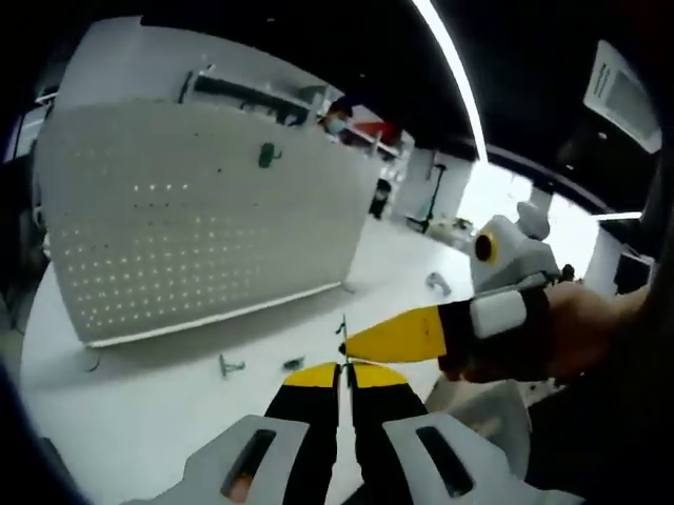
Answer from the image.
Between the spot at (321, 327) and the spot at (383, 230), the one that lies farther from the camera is the spot at (383, 230).
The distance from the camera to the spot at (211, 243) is 32.4 cm.
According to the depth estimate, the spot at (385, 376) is 8.4 cm from the camera.
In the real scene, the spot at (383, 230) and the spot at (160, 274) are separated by 150.7 cm, point to point.
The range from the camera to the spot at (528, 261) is 11.7 cm.
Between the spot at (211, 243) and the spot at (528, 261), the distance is 40.2 cm.
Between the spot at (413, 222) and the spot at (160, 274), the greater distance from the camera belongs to the spot at (413, 222).
